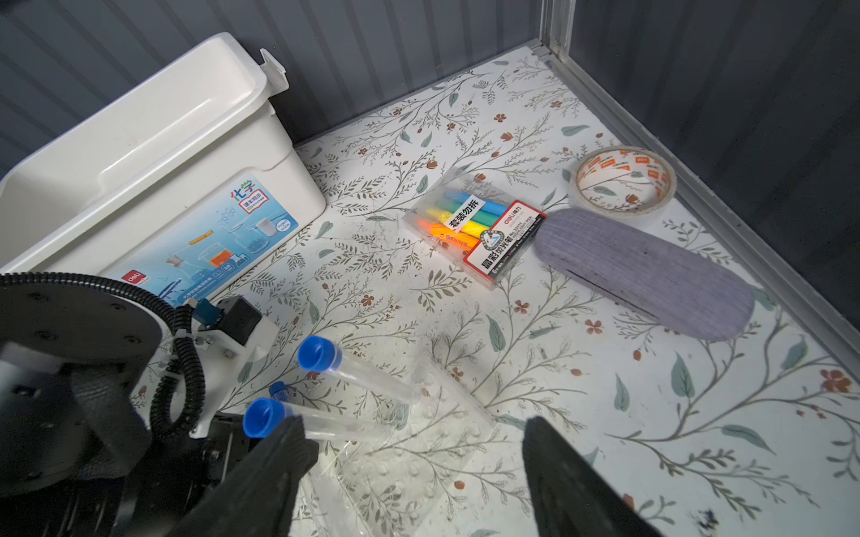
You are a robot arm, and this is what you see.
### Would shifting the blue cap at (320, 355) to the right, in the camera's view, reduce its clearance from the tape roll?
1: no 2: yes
2: yes

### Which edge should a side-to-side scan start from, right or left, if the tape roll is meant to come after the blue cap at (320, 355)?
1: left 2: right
1: left

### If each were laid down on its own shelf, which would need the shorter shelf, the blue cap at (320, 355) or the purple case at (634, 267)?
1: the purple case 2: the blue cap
2: the blue cap

